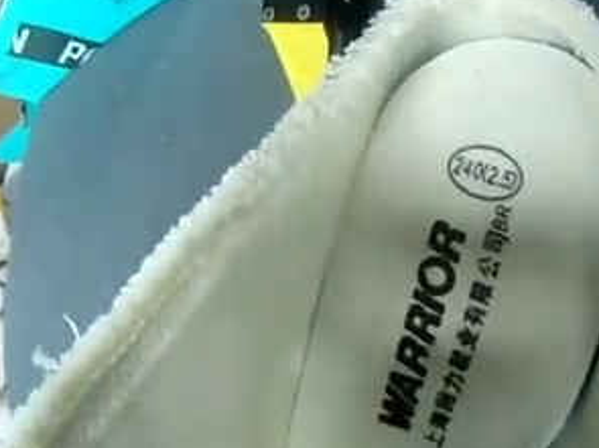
Input: What's the depth to the insole @ [480, 292]?
Output: approximately 3in
Input: Give me the range from the camera to the point at [147, 92].
Output: approximately 9in
Input: please estimate depth for the point at [514, 155]
Output: approximately 3in
Input: Depth of the point at [348, 286] from the viewer?
Output: approximately 4in
